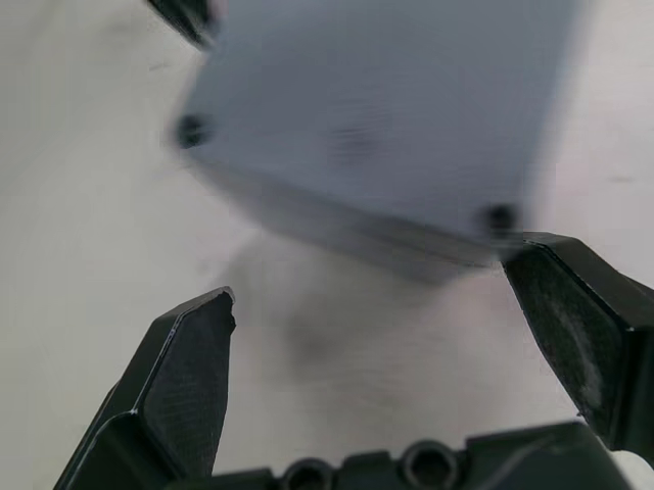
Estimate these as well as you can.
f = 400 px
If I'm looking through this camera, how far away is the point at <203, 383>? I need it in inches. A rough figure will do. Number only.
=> 3
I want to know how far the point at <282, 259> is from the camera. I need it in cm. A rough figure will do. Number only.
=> 12
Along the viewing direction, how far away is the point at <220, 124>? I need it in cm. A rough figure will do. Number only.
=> 7
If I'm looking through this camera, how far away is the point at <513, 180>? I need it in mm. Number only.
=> 68
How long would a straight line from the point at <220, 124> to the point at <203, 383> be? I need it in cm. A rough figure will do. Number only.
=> 5
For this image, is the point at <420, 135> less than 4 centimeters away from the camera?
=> no
